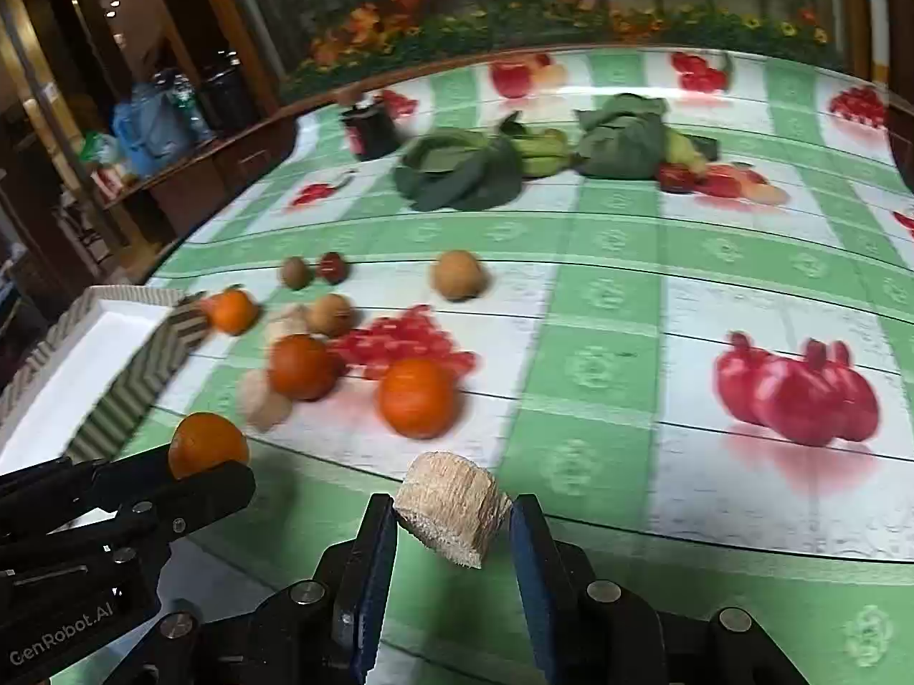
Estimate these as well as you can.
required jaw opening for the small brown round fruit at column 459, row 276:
2.7 centimeters.
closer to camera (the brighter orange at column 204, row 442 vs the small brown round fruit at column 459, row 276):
The brighter orange.
